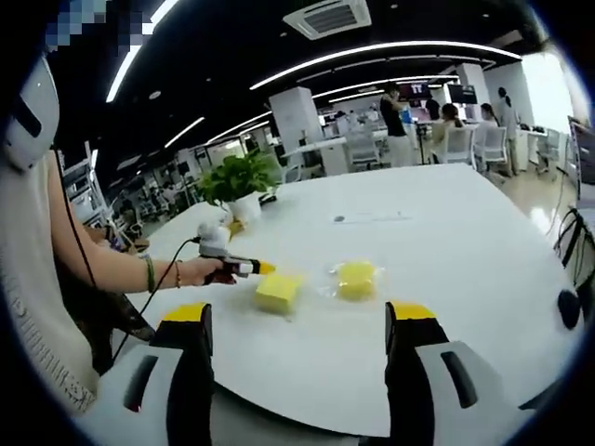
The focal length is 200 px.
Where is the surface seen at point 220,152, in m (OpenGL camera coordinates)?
(-2.293, 1.962, -5.204)

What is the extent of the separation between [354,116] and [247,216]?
17.873 feet

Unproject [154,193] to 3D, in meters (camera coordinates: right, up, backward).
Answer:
(-4.286, 0.769, -4.651)

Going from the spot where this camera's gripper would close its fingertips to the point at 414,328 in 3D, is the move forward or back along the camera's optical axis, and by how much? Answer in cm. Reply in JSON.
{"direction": "back", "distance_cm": 5.9}

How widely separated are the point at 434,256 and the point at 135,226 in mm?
5927

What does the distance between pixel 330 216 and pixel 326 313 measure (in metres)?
0.43

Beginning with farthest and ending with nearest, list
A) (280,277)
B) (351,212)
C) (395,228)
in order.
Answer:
1. (351,212)
2. (395,228)
3. (280,277)

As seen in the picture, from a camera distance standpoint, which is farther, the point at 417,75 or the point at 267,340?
the point at 417,75

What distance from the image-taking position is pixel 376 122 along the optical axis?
487.6cm

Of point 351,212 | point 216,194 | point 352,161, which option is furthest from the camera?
point 352,161

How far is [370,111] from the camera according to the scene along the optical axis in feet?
16.40

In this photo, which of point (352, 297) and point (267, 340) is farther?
point (352, 297)

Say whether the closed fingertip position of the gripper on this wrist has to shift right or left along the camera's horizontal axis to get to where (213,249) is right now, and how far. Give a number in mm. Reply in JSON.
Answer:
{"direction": "left", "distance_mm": 192}

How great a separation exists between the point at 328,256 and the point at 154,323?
1.864 feet

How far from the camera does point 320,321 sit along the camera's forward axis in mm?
337

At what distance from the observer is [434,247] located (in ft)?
1.31

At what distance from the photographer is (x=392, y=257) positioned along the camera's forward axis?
1.408ft

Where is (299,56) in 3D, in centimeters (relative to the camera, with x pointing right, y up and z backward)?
(1.9, 343.8, -306.0)

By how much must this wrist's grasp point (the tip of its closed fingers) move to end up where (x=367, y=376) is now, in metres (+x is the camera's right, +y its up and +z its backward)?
(0.091, -0.180, -0.081)

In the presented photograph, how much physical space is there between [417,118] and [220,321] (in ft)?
12.32

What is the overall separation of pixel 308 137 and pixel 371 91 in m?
2.81

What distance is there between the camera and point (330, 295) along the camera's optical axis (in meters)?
0.39

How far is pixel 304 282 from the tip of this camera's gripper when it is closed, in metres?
0.34

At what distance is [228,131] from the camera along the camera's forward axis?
5106 millimetres

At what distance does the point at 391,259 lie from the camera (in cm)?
42.4

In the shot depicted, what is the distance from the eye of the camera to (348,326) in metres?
0.31

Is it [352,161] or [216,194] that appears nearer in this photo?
[216,194]
